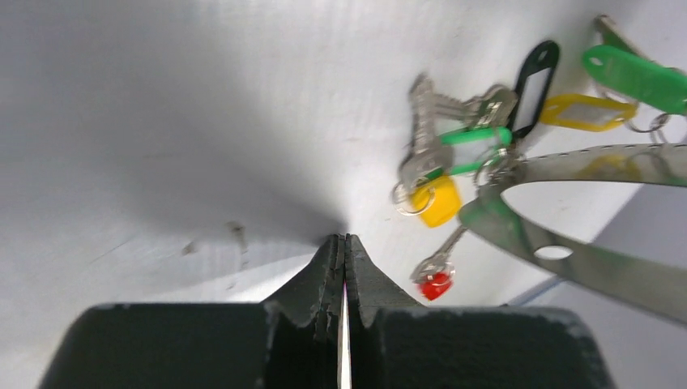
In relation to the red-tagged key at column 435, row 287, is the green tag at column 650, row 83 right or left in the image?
right
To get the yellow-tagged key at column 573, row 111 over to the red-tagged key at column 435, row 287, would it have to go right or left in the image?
left
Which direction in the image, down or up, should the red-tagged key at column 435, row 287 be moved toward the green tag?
up
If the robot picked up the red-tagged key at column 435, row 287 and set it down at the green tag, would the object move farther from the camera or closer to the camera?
closer
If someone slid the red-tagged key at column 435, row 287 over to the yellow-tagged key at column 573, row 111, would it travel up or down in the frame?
up
